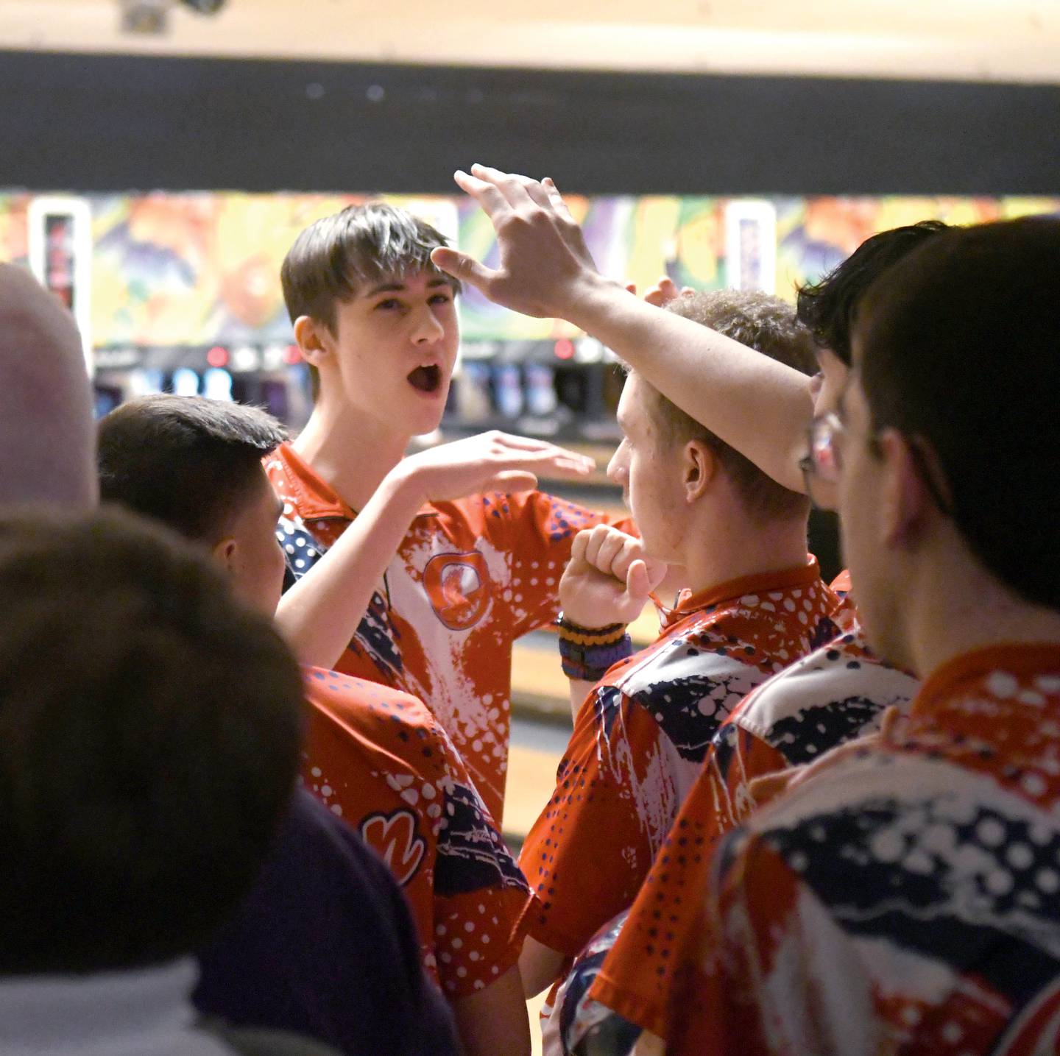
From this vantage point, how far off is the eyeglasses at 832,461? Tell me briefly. Roughly 1.92 metres from the viewpoint.
